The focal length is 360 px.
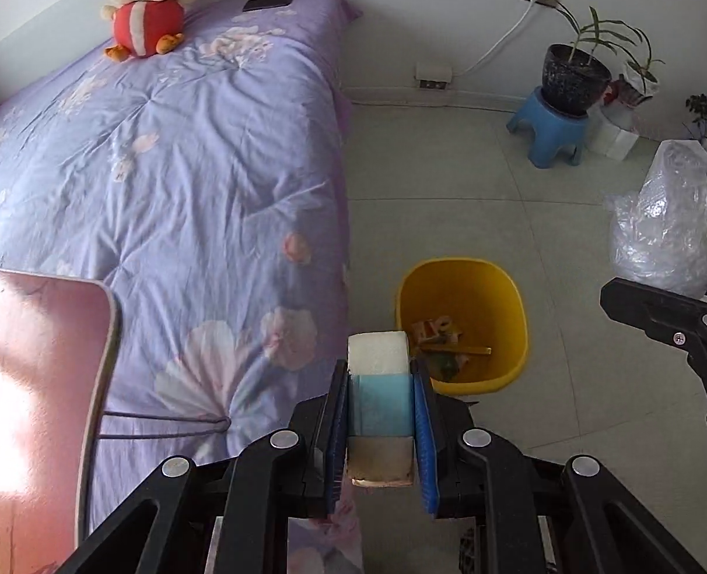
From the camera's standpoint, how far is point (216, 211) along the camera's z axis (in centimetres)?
48.8

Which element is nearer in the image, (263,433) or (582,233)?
(263,433)

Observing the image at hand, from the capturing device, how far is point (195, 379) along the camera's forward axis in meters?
0.396

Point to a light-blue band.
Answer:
[379,394]

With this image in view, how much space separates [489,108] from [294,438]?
160.1 centimetres

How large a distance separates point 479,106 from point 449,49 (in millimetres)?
317

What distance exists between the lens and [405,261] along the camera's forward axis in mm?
1006

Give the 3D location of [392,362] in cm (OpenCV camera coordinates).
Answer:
(1.2, 2.3, 10.8)

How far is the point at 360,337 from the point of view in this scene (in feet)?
0.382

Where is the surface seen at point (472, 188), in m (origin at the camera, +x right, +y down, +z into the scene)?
(0.397, -0.332, 1.124)

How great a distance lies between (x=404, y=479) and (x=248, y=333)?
34.1 cm

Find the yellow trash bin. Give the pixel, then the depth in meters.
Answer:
(462, 278), 0.614 meters

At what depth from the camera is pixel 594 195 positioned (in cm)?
112.5

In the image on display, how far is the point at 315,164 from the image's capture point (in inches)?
21.29

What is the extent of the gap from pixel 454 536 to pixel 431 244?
2.635 feet

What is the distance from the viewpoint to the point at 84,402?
130 millimetres

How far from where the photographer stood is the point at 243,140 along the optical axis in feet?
1.837

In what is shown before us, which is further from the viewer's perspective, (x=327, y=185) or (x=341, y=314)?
(x=327, y=185)

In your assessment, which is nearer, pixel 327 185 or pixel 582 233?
pixel 327 185
